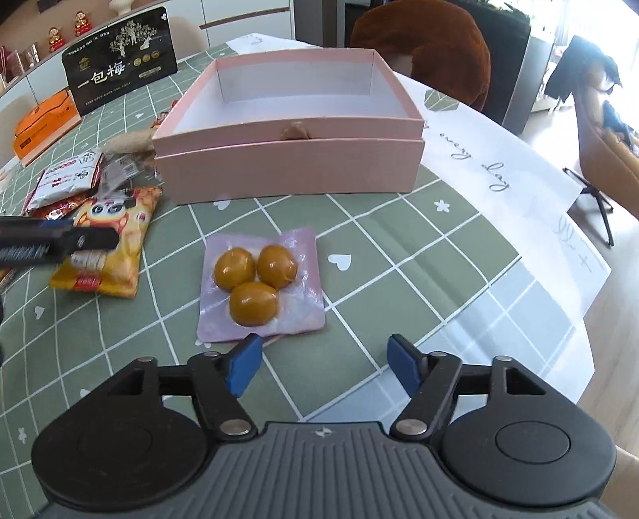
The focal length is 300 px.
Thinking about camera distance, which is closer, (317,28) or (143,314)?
(143,314)

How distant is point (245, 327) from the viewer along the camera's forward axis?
0.169 m

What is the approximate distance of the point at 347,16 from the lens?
1629 millimetres

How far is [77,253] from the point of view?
0.509 feet

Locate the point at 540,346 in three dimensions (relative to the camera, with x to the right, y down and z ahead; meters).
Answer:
(0.147, 0.052, 0.157)

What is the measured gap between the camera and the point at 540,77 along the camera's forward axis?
1274 millimetres

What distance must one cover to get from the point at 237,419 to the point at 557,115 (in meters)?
3.633

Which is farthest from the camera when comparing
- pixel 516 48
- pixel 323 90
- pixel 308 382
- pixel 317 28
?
pixel 317 28

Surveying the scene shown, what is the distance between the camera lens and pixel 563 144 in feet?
5.802

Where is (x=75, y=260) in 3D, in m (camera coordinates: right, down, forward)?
(-0.175, -0.006, 0.156)

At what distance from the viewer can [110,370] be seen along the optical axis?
0.150 metres

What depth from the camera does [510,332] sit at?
164 millimetres

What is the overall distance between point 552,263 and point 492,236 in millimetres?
61

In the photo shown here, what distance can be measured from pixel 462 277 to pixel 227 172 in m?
0.182

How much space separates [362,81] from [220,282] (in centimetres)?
29.9

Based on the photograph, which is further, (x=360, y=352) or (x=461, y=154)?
(x=461, y=154)

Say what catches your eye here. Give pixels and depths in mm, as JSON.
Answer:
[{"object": "black gift bag", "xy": [120, 60], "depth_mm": 371}, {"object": "brown chair", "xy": [423, 44], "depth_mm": 669}]

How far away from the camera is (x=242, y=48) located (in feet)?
1.584
